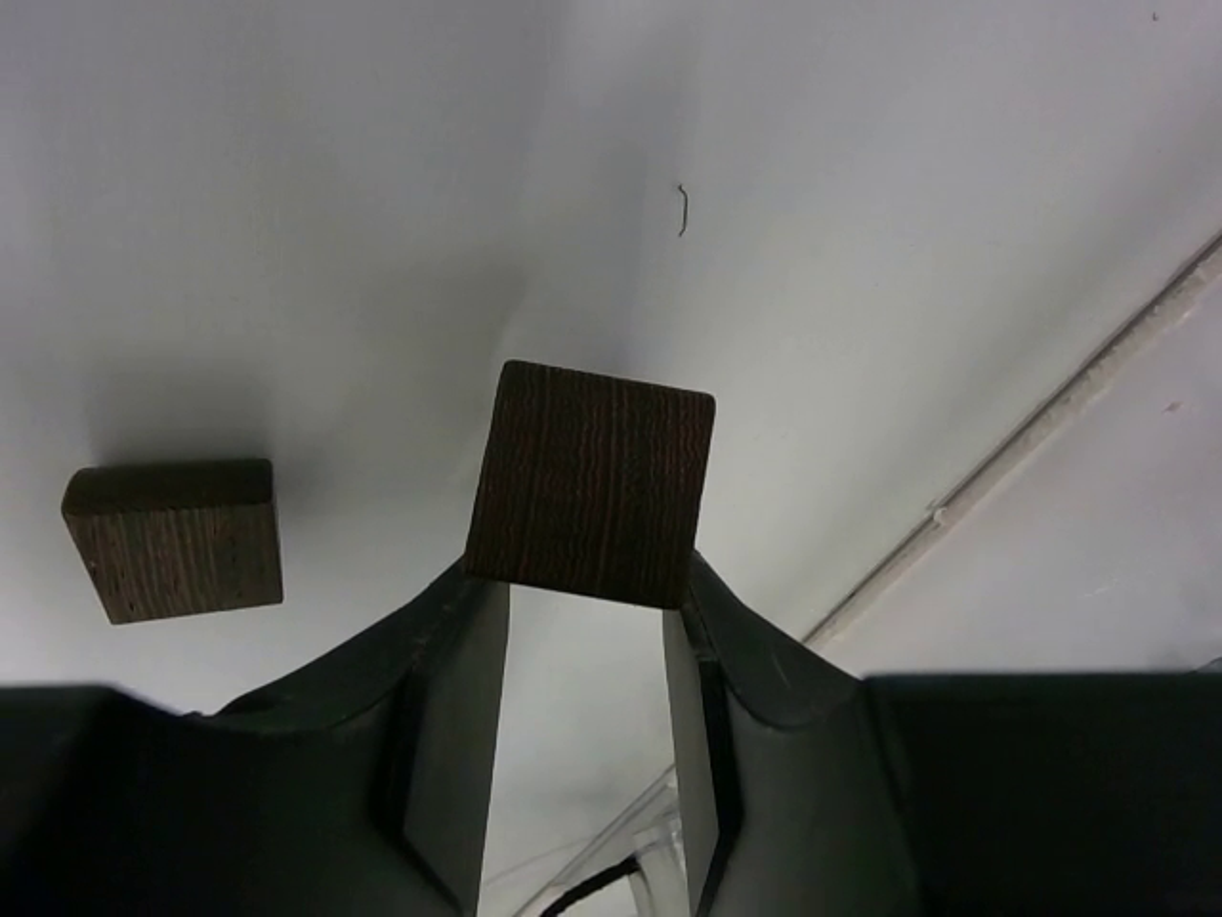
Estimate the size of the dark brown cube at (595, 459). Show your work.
Actual size ≈ 3.2 cm
Edge pixels: (572, 591), (610, 376)
Size in the image = sqrt((610 - 572)^2 + (591 - 376)^2) = 218 px
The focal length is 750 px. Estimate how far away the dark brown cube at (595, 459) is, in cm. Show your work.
Distance from the camera = focal length * actual size / size in the image = 750 * 3.2 / 218 = 11.0 cm
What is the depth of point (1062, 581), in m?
0.34
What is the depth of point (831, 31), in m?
0.11
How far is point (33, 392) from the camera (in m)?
0.11
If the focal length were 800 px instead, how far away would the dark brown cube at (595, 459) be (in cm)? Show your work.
Distance from the camera = focal length * actual size / size in the image = 800 * 3.2 / 218 = 11.7 cm
